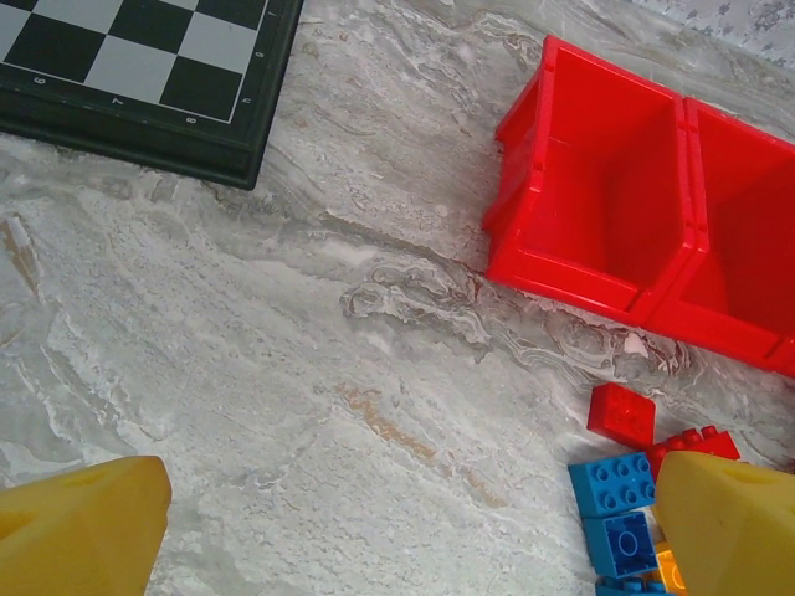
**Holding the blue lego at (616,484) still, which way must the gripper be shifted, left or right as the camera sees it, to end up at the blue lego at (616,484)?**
Right.

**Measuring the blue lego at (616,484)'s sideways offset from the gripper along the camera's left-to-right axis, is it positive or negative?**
Positive.

